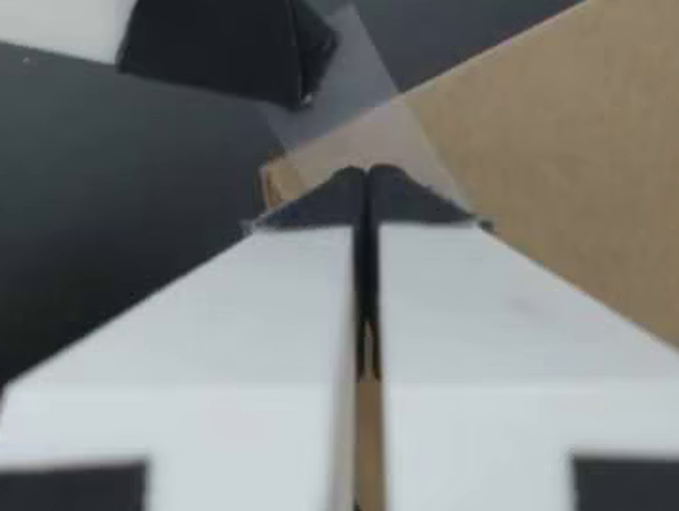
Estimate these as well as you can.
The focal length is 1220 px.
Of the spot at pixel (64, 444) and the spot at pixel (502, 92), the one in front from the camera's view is the spot at pixel (64, 444).
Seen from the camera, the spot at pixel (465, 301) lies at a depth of 83 mm.
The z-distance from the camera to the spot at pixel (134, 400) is 67 mm.
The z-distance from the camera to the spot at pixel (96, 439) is 65 mm.
